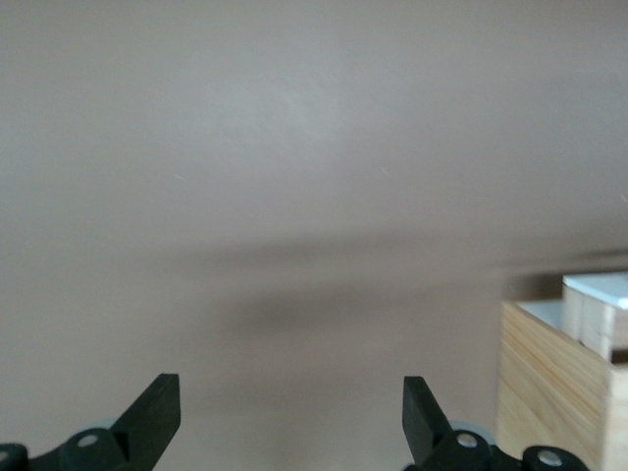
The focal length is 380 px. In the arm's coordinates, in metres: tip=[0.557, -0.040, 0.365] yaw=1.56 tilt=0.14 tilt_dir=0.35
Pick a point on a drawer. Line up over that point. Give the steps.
Drawer: at (599, 288)
Where the gripper would land: (296, 227)
Offset right in the picture ≈ 0.332 m
Offset up in the picture ≈ -0.051 m
Picture right, in the arm's axes = (cos(yaw), sin(yaw)) = (cos(1.56), sin(1.56)) = (0.011, 1.000)
Picture up, in the arm's axes = (-sin(yaw), cos(yaw)) = (-1.000, 0.011)
Move = offset right · picture right + offset up · picture up = 0.332 · (0.011, 1.000) + (-0.051) · (-1.000, 0.011) = (0.055, 0.331) m
Target = tip + move = (0.557, -0.040) + (0.055, 0.331) = (0.612, 0.291) m
Distance to move = √(0.055² + 0.331²) = 0.336 m
Lined up before moving (within 0.02 m)? 0.336 ≥ 0.02, so no
